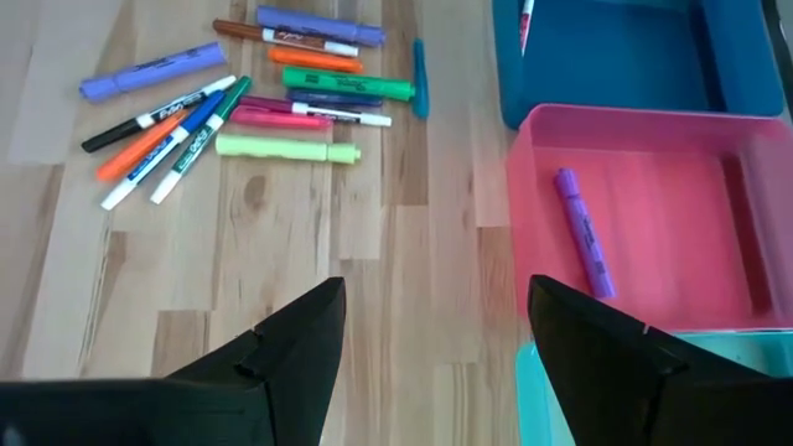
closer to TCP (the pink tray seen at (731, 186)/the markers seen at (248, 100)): The markers.
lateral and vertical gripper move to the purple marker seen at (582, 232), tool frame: 0.151 meters to the right, then 0.081 meters down.
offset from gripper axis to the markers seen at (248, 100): 0.151 meters to the left, then 0.032 meters up.
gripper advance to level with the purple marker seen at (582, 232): 0.243 meters.
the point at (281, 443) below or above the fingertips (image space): Below.
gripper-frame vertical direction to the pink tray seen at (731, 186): Down.
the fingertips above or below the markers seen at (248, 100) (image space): Below.
